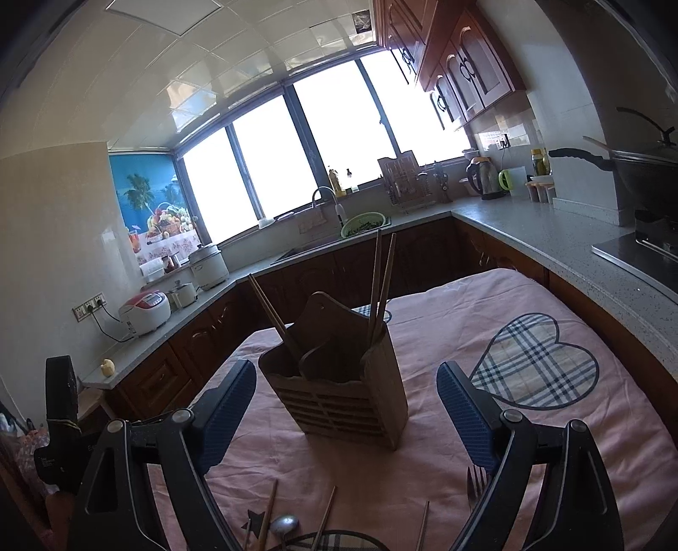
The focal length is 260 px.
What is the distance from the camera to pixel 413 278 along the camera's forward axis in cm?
148.9

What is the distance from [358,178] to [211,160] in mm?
1499

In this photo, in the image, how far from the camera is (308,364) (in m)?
0.27

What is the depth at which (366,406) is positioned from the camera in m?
0.25

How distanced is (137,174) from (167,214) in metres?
0.50

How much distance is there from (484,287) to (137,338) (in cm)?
168.2

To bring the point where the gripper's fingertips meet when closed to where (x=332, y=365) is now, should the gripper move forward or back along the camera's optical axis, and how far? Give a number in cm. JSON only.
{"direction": "forward", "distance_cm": 16.2}

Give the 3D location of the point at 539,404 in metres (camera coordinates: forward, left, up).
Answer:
(0.223, -0.231, -0.135)

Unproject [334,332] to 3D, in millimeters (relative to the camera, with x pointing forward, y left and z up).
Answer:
(305, 12, -50)

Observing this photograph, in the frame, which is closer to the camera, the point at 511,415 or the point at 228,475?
the point at 511,415

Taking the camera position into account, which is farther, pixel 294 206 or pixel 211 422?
pixel 294 206

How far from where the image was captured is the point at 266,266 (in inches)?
67.24

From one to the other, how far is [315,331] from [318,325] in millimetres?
10

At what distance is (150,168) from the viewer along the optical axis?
5.676 ft

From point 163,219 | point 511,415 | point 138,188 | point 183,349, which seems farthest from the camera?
point 163,219

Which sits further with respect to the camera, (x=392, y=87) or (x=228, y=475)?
(x=392, y=87)

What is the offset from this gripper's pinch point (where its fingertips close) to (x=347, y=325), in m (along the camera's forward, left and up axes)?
(0.164, -0.002, -0.002)

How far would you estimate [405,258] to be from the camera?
1.46m

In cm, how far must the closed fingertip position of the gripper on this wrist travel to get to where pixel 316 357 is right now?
15.7

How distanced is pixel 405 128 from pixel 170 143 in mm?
2307

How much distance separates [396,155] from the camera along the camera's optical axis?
6.181 feet

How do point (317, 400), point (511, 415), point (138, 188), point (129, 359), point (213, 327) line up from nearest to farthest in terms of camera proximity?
point (511, 415) → point (317, 400) → point (129, 359) → point (213, 327) → point (138, 188)

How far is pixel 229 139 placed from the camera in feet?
6.57

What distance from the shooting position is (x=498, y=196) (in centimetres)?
123.5

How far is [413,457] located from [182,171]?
116.37 inches

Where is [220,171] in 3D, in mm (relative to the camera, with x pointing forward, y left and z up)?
(2150, 1212, 1164)

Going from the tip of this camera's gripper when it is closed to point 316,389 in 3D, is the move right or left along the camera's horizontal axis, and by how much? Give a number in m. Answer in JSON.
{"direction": "left", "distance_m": 0.031}
